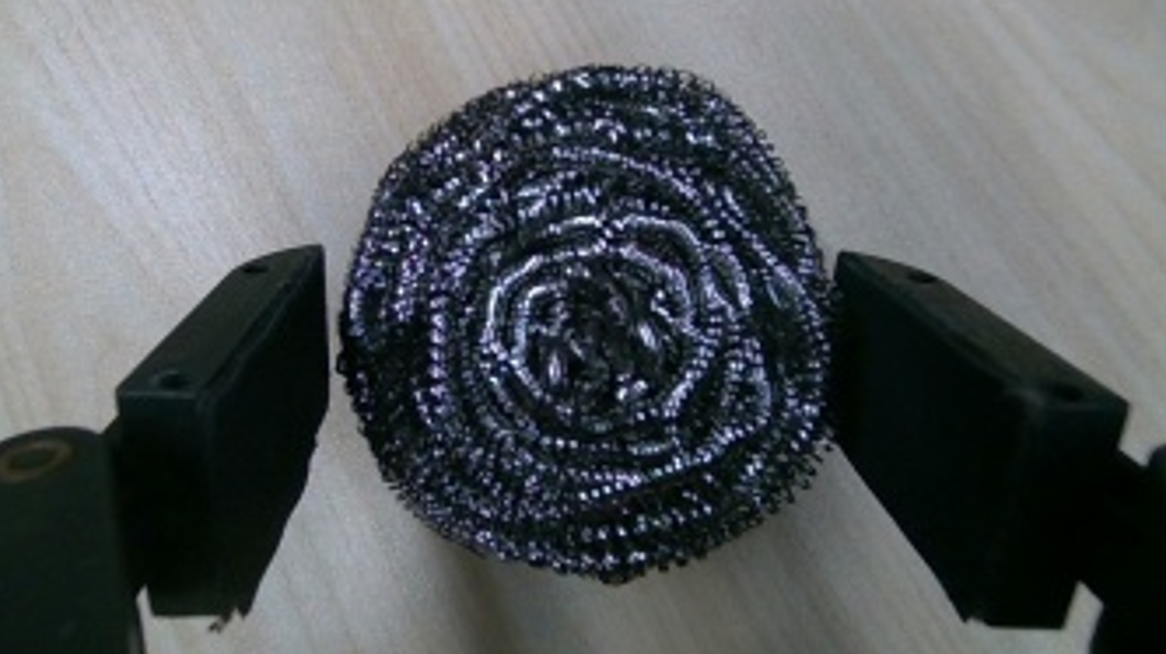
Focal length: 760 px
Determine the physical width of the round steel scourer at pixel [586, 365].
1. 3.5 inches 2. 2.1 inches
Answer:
2
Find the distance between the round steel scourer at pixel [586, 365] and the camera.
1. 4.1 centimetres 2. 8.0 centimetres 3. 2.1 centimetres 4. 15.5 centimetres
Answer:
2
